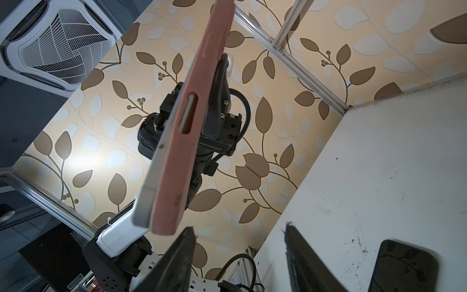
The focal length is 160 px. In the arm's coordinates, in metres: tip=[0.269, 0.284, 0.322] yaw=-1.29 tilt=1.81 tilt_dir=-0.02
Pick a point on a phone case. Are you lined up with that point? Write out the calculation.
Phone case: pixel (182, 141)
Spot straight below the gripper: below the picture
Gap right in the picture ≈ 0.023 m
Gap up in the picture ≈ -0.008 m, ignoring height (the point only appears above the landing spot because of the viewpoint)
Picture right, in the arm's axes = (cos(yaw), sin(yaw)) = (cos(-1.29), sin(-1.29)) = (0.277, -0.961)
Picture up, in the arm's axes = (-sin(yaw), cos(yaw)) = (0.961, 0.277)
Move = gap right × picture right + gap up × picture up = 0.023 × (0.277, -0.961) + (-0.008) × (0.961, 0.277) = (-0.001, -0.024) m
Goal = tip + move = (0.269, 0.284) + (-0.001, -0.024) = (0.268, 0.260) m
Length of the move = √((-0.001)² + (-0.024)²) = 0.024 m
Lined up (within 0.02 m)? 0.024 ≥ 0.02, so no
